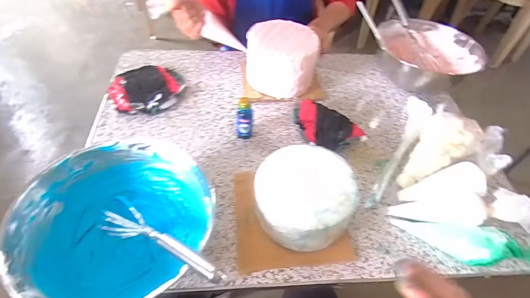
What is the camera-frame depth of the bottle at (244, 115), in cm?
55.8
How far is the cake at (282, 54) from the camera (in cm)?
65.2
